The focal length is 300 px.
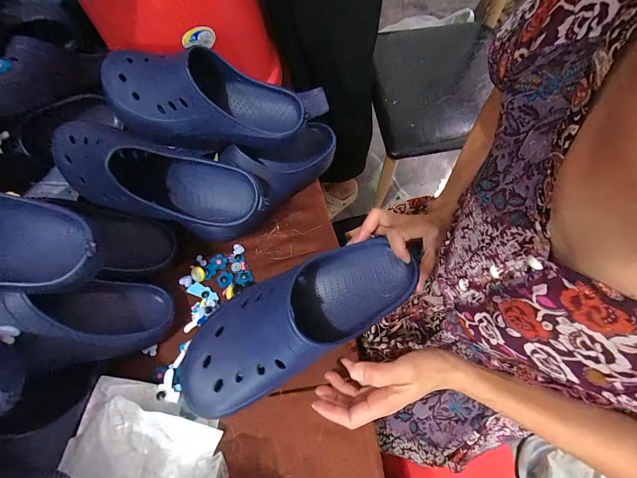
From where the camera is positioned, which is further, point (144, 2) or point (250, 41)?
point (250, 41)

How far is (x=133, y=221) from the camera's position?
0.45 meters

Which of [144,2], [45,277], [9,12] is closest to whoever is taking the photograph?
[45,277]

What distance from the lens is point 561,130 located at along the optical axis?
20.5 centimetres

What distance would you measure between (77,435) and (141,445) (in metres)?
0.08

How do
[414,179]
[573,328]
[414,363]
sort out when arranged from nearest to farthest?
[573,328] < [414,363] < [414,179]

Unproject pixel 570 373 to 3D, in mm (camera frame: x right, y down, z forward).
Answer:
(180, 96, 215)

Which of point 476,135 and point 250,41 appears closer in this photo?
point 476,135

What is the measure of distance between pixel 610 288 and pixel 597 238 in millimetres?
32

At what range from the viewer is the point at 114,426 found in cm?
35.4

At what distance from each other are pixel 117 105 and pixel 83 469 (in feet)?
1.47

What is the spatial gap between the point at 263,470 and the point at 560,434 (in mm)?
333

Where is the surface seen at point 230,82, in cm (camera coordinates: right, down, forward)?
(-12.7, -22.6, 43.6)

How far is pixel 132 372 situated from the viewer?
0.42m

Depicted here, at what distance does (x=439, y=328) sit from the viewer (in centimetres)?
42.5

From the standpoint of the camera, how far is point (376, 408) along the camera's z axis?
30.3cm

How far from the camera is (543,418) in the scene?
29.8cm

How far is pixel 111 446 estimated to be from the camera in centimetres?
35.1

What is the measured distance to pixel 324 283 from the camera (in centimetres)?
38.2

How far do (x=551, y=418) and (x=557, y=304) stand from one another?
163mm

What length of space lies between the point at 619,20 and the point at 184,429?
540mm

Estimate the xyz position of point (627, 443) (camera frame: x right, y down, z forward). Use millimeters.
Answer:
(281, 186, 274)
